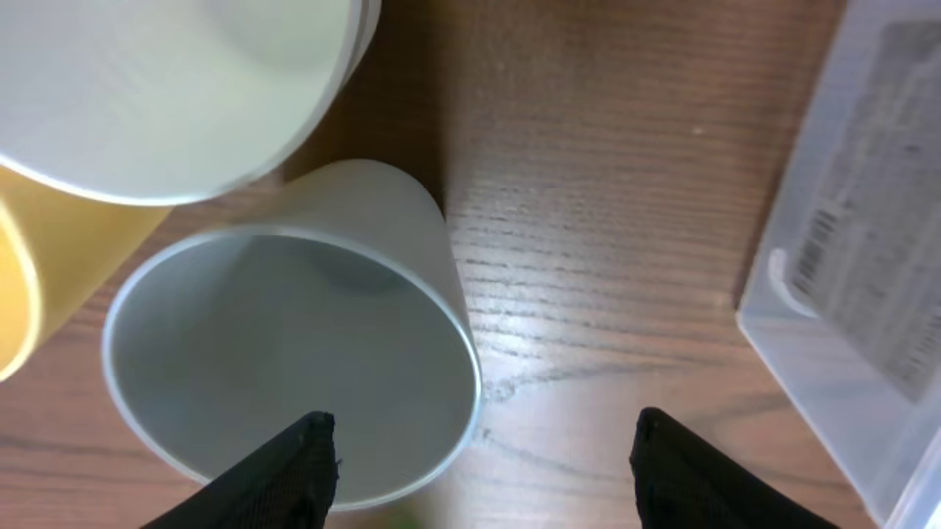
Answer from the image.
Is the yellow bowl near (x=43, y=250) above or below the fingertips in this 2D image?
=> above
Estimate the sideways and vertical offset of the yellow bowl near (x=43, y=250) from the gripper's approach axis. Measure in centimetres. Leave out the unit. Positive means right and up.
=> (-7.6, 3.7)
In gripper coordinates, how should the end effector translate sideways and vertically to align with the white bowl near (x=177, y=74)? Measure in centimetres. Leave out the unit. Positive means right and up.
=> (-6.8, 6.4)
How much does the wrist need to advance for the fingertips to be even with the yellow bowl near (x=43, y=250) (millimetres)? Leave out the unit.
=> 6
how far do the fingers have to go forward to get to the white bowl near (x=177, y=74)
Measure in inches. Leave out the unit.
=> 1.8
